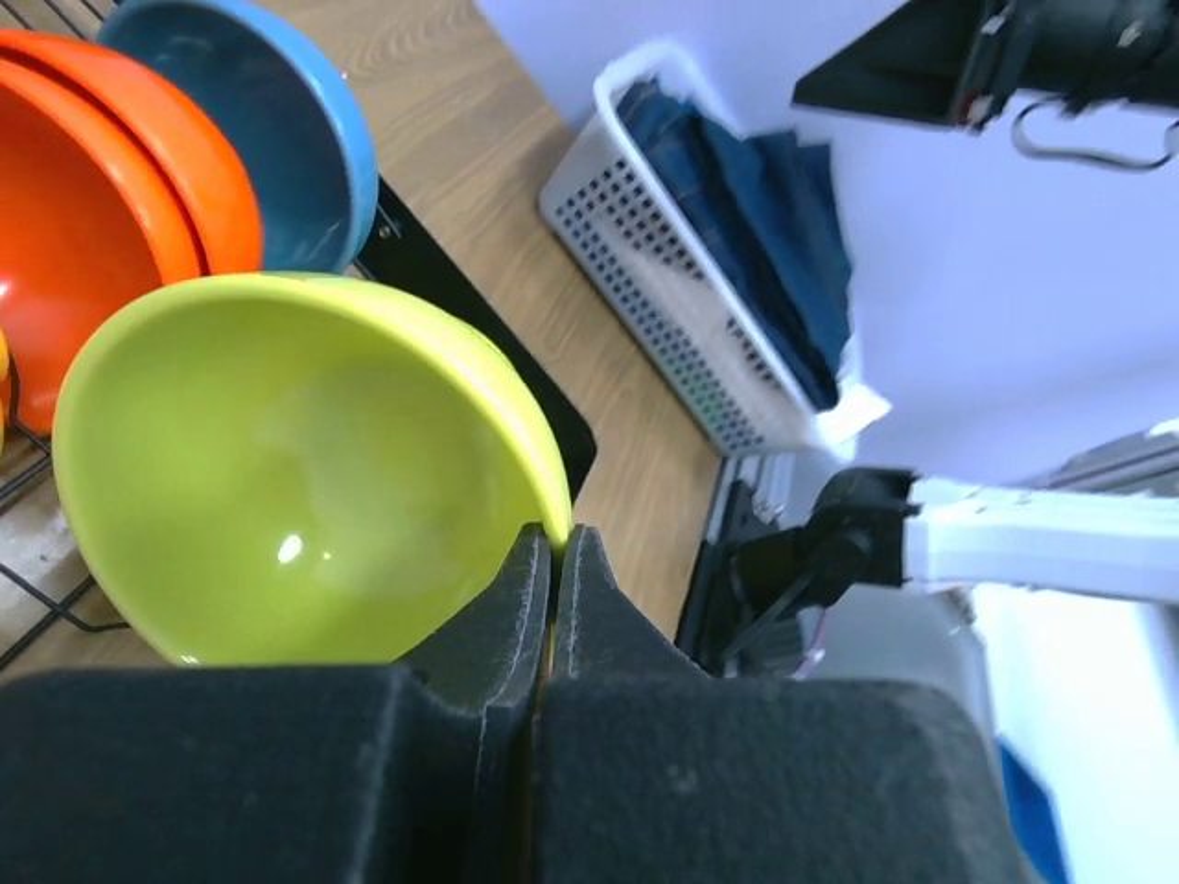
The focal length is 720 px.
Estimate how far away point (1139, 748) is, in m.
1.688
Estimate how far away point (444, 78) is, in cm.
53.3
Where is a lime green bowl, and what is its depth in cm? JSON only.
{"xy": [304, 465], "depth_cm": 17.8}
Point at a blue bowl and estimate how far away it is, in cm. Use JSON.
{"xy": [260, 78], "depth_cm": 28.1}
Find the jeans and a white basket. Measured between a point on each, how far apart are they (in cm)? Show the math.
Jeans: pixel (756, 197), depth ≈ 59.4 cm
White basket: pixel (608, 207), depth ≈ 51.7 cm
Offset in the image plane ≈ 12.8 cm
Depth offset = 59.4 − 51.7 = 7.7 cm
Distance = √(offset in the image plane² + depth offset²) = √(12.8² + 7.7²) = 14.9 cm
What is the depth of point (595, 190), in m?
0.513
